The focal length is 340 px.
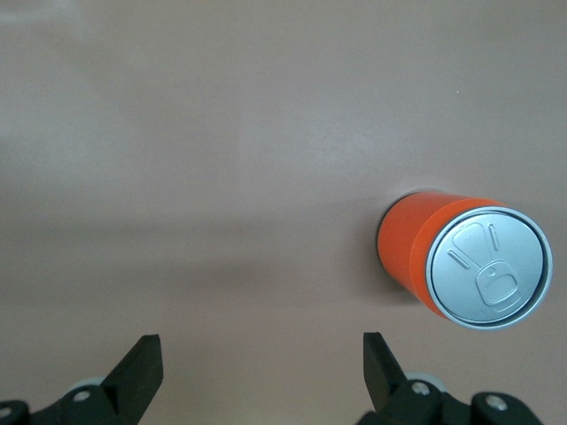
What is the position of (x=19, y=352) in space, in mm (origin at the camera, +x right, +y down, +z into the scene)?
(-515, 269, 658)

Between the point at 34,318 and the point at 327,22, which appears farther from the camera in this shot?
the point at 34,318

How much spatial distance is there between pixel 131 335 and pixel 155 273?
133 mm

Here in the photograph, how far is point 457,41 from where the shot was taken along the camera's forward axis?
0.59 m

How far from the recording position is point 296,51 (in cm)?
59.2

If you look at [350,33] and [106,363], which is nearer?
[350,33]

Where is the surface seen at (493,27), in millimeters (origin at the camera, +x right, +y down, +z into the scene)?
(359, -323, 586)

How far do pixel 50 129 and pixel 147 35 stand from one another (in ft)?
0.79

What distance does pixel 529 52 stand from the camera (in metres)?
0.59

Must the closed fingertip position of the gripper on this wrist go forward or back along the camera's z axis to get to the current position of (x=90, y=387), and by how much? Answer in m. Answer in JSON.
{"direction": "back", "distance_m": 0.053}

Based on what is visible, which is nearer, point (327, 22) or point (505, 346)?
point (327, 22)

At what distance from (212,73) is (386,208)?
39.2cm

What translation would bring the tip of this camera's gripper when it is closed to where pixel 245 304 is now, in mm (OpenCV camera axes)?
(-65, 111, 485)

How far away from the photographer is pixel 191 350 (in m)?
0.66

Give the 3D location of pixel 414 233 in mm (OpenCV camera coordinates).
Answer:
(182, 28, 486)

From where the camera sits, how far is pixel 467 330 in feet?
2.15

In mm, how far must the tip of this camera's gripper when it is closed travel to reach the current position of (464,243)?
365

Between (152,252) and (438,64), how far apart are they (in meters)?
0.61

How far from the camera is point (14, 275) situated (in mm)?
640

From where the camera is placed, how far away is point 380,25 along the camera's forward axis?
58.6cm

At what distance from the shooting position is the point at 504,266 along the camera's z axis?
0.44 meters

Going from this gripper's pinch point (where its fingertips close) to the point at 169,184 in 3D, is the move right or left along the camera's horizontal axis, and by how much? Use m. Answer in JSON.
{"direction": "left", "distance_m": 0.200}

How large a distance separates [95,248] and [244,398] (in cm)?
40.9

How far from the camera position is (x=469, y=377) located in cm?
66.8

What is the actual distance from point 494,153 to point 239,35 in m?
0.50
